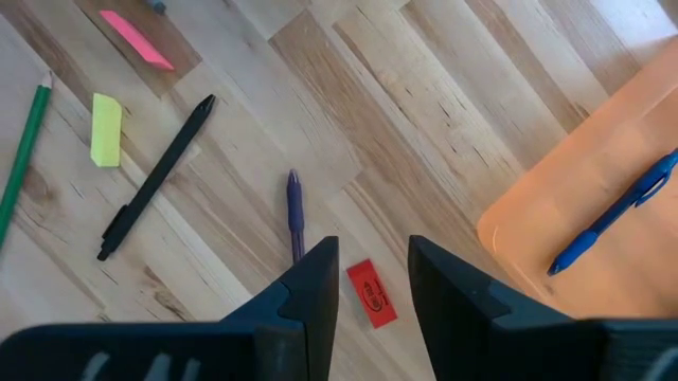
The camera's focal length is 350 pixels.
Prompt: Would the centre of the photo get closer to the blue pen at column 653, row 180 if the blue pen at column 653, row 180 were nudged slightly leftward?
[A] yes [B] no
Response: [A]

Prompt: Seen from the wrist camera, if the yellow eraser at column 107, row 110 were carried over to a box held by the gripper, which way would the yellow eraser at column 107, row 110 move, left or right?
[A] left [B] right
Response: [B]

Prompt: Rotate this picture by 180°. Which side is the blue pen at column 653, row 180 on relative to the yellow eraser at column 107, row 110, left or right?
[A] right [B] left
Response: [B]

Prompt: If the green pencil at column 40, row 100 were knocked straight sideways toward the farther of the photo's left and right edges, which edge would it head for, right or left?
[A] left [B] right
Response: [B]

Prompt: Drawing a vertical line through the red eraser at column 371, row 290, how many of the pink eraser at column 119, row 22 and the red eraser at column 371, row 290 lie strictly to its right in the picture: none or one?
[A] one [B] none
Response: [B]

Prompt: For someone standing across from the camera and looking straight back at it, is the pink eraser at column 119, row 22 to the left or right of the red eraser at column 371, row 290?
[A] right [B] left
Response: [A]

